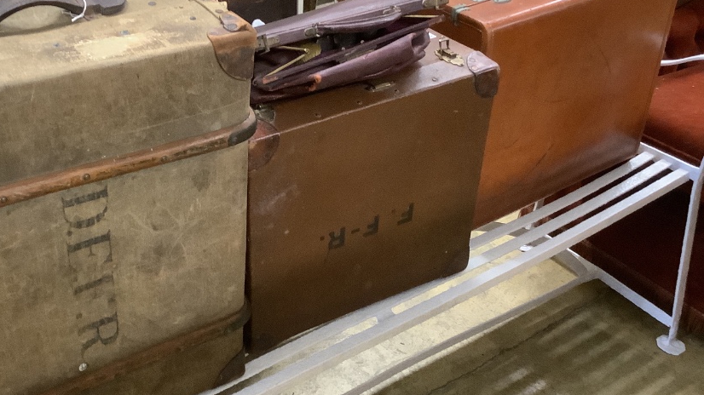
Q: Camera distance of the leather corner cap located at [234, 46]? Measure in metres.
A: 1.28 m
Q: Next: overall length of the tan leather suitcase located at [365, 191]. Measure in metres.
A: 0.51 m
Q: how far between the tan leather suitcase located at [365, 191] and the leather corner cap located at [234, 46]
Measure in metres.
A: 0.36 m
Q: How do the leather suitcase handle located at [24, 3] and the tan leather suitcase located at [365, 191] compare, which is closer to the camera?
A: the leather suitcase handle
